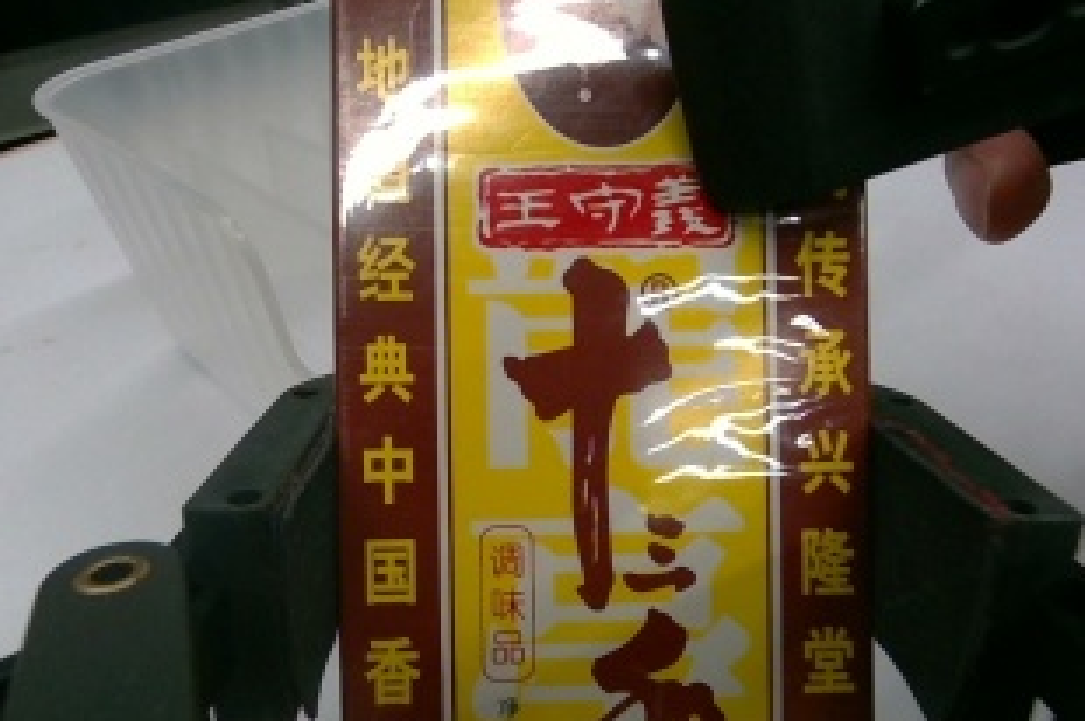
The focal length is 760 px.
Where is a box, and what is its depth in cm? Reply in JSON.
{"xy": [603, 341], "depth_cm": 8.3}
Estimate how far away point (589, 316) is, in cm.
8.3
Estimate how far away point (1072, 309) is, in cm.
28.1
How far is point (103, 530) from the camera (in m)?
0.22
